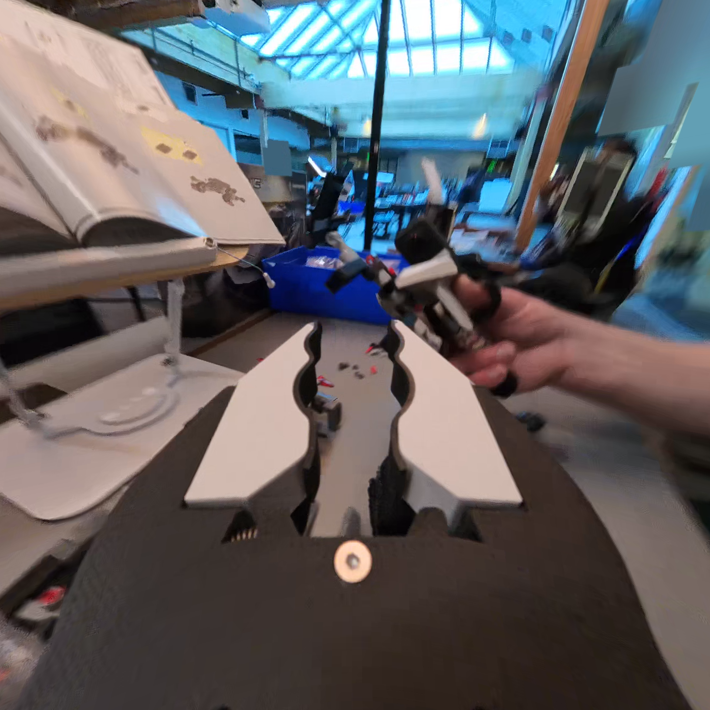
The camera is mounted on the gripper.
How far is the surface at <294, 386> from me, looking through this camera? 9.3 cm.
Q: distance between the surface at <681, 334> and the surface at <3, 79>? 394.3 cm.
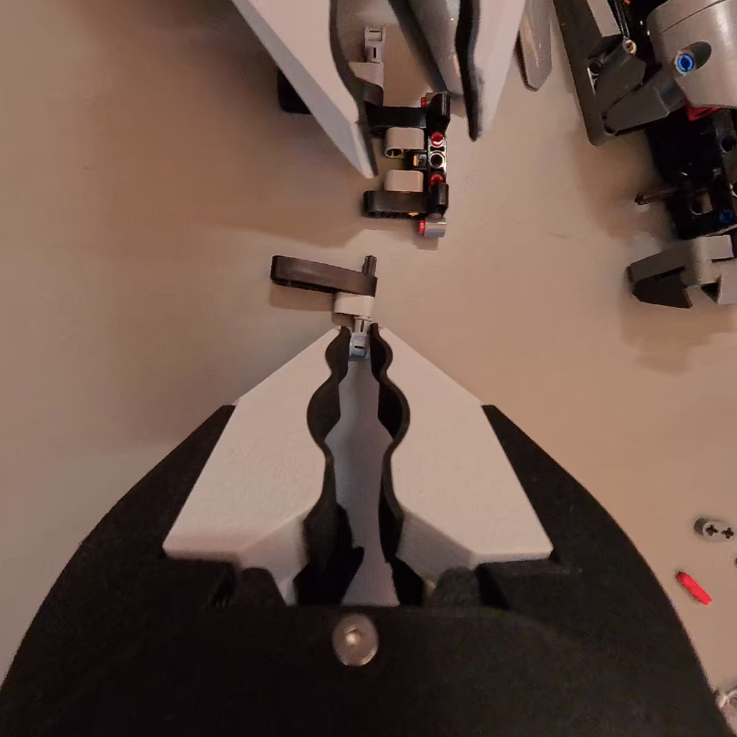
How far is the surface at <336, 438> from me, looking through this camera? 15.5 cm.
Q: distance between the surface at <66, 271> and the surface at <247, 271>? 6.6 cm.
